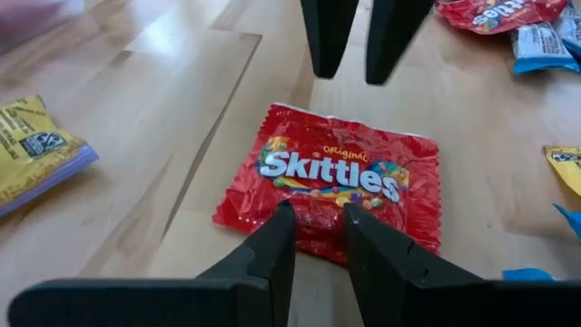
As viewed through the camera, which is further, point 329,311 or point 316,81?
point 316,81

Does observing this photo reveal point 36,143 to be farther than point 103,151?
No

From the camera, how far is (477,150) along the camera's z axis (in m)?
0.15

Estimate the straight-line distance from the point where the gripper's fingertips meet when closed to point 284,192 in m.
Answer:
0.02

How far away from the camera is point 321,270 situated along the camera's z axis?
10.4cm

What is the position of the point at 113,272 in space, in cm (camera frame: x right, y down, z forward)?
(-6.2, 3.6, 10.0)

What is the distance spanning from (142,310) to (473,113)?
0.18m

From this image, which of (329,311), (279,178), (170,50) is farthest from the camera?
(170,50)

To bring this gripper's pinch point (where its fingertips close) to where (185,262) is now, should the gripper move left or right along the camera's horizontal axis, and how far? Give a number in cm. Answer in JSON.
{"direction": "left", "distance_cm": 4.8}

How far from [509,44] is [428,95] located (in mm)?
111

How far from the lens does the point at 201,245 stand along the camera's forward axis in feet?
0.35

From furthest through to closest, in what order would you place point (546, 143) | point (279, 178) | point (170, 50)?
point (170, 50) → point (546, 143) → point (279, 178)

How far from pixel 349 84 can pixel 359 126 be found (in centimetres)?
4.9

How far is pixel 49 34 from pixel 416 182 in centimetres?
25.6

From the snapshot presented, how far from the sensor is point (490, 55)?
21.1cm

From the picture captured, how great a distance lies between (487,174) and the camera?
0.447ft

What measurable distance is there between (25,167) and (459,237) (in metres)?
0.17

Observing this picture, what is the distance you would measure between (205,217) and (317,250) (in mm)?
45

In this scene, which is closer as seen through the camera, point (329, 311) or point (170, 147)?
point (329, 311)

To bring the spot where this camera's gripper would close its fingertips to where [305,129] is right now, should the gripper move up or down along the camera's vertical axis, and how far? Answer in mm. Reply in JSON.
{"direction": "up", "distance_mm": 36}

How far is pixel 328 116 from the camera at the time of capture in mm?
146

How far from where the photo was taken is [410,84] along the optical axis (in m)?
0.18

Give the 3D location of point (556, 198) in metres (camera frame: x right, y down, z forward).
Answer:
(0.117, 0.014, 0.129)

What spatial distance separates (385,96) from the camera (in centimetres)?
17.3

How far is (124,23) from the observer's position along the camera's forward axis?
220mm

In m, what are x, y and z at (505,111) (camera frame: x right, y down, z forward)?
(0.123, -0.032, 0.169)

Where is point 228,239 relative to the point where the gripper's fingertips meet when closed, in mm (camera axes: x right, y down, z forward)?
(-34, 8, 0)
